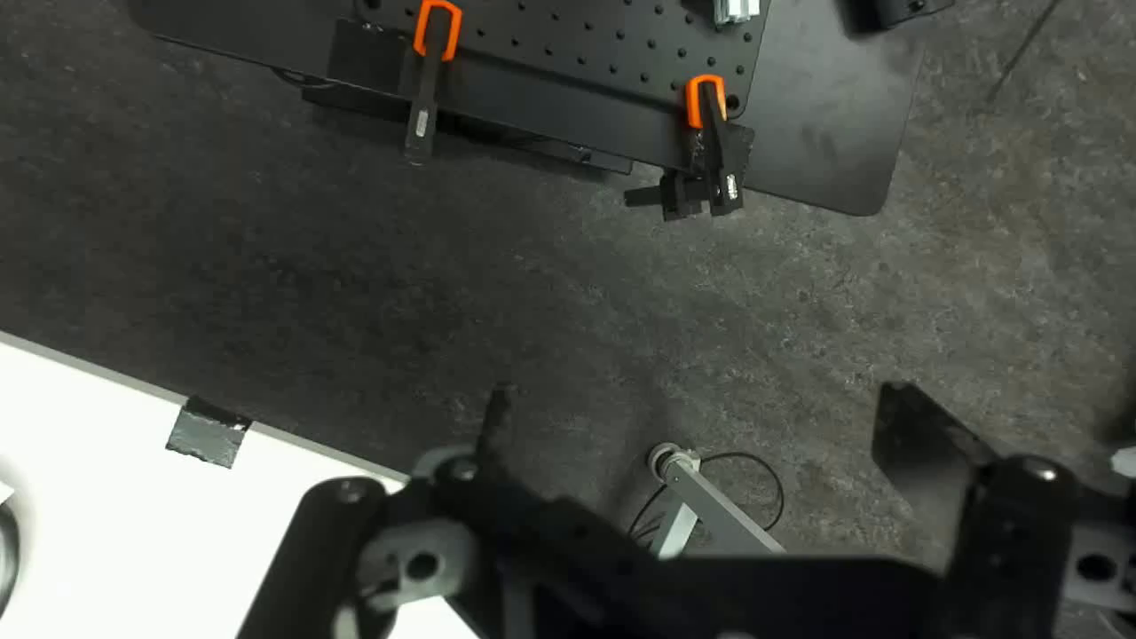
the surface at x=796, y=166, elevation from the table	0 millimeters
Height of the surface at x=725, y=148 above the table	49 millimeters
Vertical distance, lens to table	528 millimeters
